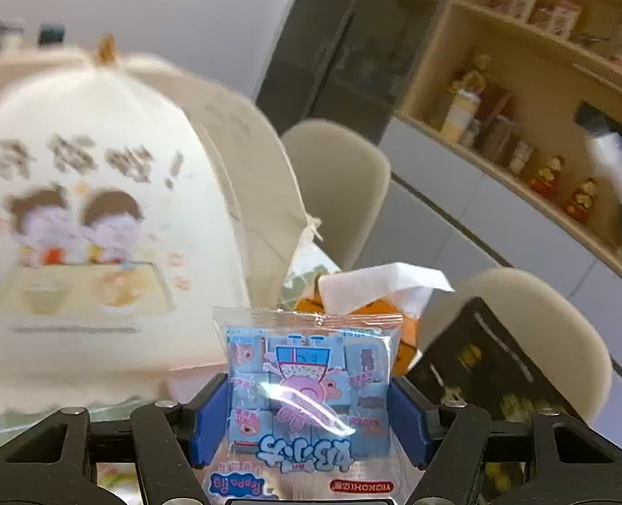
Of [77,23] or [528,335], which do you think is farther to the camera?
[77,23]

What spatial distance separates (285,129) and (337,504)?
1.97m

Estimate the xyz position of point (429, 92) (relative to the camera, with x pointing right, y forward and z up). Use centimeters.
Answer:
(42.8, 143.8, 58.7)

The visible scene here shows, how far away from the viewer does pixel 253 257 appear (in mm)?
655

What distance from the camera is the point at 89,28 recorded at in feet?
4.60

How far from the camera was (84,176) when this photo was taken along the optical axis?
338 millimetres

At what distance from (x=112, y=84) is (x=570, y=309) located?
2.655 ft

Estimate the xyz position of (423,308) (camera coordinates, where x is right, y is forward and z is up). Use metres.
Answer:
(0.134, 0.496, -0.066)

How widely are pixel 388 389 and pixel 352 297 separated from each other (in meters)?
0.32

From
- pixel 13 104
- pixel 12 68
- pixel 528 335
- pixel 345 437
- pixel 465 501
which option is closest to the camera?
pixel 465 501

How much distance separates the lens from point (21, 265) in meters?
0.31

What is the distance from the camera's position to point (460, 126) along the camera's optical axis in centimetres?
135.9

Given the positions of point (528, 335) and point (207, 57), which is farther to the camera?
point (207, 57)

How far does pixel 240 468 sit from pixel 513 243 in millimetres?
1202

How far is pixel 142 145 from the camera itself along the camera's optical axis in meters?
0.37

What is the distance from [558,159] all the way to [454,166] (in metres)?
0.36

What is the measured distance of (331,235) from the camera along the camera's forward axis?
3.708ft

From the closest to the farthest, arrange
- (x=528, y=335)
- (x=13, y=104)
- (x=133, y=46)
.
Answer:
(x=13, y=104)
(x=528, y=335)
(x=133, y=46)

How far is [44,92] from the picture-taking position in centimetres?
33.8

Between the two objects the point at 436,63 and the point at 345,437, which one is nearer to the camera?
the point at 345,437

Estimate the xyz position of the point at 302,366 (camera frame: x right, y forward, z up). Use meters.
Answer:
(-0.003, 0.143, -0.039)

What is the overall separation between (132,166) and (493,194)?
3.648 ft

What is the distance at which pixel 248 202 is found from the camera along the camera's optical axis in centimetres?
68.0
